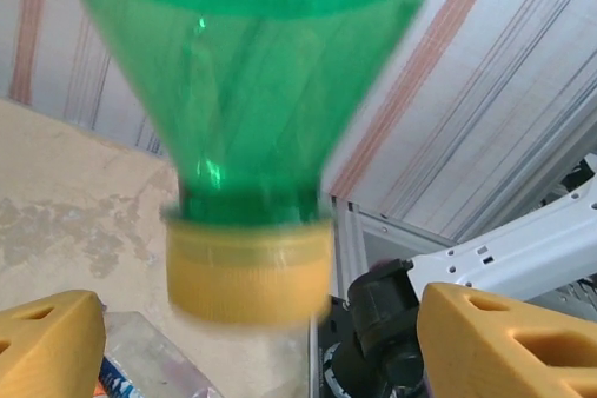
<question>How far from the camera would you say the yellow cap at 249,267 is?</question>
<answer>~82 millimeters</answer>
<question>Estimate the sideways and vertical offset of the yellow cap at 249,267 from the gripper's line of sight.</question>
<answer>left: 1 millimeter, then up: 15 millimeters</answer>
